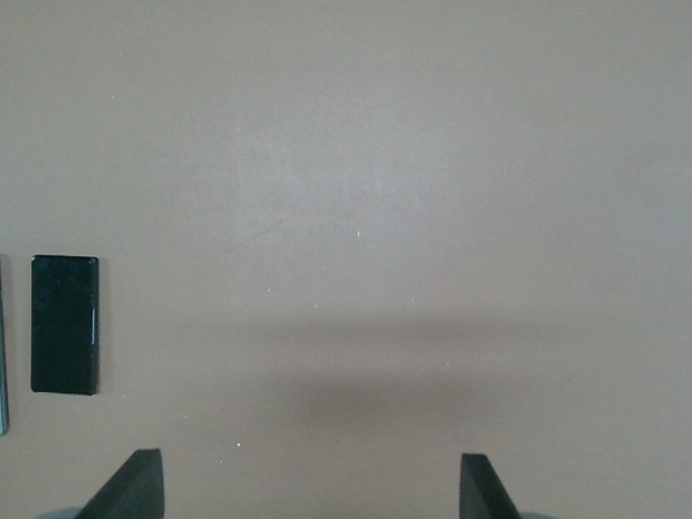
Estimate the distance from the camera to the phone @ (65, 322). Give it in m. No need to be exact. Leave out the unit. -> 0.57
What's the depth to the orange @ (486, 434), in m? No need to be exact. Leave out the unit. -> no orange in this image
What distance is pixel (375, 162) from the camera at, in m? No need to be exact. Leave out the unit. -> 0.56
